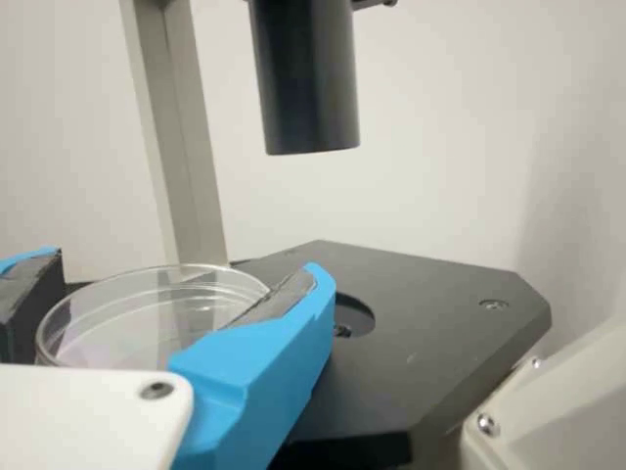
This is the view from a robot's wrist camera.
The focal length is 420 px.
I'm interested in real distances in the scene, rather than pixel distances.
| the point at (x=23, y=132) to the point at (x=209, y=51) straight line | 51.9 cm |
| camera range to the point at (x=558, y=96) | 35.3 cm |
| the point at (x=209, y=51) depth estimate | 56.6 cm |
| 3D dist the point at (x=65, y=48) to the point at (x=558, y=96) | 81.6 cm |
